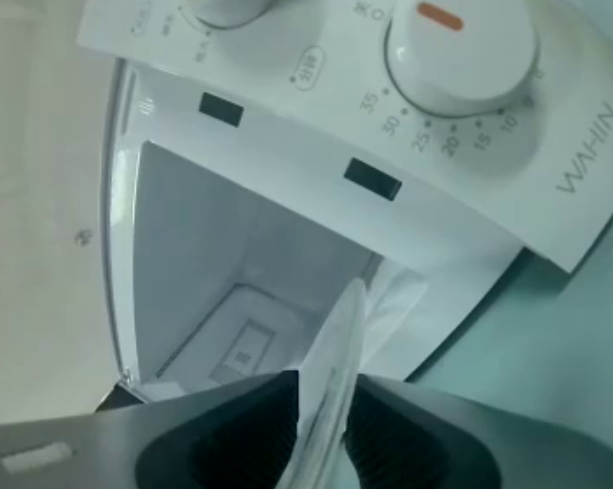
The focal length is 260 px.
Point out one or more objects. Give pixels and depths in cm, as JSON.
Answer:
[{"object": "control panel", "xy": [323, 18], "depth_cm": 6.4}]

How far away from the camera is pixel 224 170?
0.417 ft

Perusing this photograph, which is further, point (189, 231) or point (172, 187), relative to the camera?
point (189, 231)

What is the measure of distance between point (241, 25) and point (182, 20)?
0.025m

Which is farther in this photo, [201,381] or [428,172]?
[201,381]

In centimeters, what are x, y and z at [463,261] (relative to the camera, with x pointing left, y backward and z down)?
(-7.5, -11.3, 0.8)

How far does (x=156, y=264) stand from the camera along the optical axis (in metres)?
0.205

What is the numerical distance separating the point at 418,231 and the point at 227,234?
0.920 feet

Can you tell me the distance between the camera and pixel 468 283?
11.7cm

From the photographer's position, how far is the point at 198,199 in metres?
0.226

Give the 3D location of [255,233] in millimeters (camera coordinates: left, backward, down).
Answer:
(84, -436, -19)

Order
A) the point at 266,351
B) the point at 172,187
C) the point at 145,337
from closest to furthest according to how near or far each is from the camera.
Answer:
the point at 172,187 → the point at 145,337 → the point at 266,351

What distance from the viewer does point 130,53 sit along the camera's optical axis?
0.083 m

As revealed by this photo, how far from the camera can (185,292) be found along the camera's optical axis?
0.951 feet

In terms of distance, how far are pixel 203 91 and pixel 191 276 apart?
22.2 centimetres

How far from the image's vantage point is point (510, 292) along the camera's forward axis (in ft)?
0.370

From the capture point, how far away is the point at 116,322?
0.212 meters

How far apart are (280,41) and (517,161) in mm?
83
